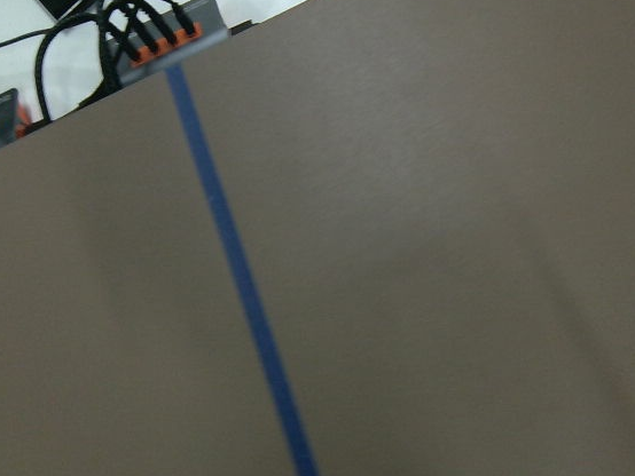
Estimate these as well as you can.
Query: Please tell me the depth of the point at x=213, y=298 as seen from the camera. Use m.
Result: 0.28
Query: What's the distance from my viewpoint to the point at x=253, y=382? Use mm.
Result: 264
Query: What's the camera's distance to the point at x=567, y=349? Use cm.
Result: 25
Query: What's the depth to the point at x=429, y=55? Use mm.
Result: 291
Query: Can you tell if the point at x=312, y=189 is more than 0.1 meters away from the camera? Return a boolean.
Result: true
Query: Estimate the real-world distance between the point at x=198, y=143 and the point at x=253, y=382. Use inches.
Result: 5
